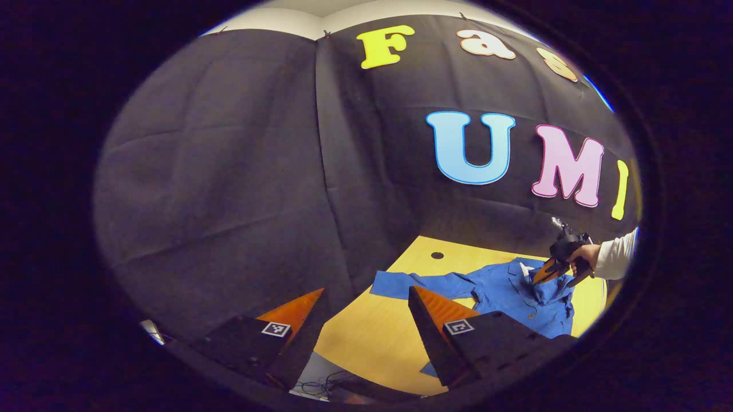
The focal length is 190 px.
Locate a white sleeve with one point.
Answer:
(617, 254)

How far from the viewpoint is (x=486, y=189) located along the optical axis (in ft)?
1.861

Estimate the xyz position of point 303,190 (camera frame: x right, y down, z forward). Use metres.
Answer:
(-0.238, -0.088, 0.661)

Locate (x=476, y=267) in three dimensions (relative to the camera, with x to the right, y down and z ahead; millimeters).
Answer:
(421, 247, 579)

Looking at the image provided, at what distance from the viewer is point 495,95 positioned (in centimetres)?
38.3

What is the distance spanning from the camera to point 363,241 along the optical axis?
91.4 cm

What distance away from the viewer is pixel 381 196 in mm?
858

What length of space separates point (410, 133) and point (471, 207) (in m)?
0.405

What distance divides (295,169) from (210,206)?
343mm

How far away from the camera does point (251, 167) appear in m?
0.502

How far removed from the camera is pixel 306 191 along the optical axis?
670 millimetres

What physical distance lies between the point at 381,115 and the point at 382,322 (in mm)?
849

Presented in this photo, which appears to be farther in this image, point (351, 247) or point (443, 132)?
point (351, 247)

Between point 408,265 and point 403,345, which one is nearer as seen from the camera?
point 403,345

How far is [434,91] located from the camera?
0.509 metres

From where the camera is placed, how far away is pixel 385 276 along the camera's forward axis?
0.583 m

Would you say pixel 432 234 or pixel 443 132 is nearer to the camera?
pixel 443 132

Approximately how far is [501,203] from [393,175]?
476 mm
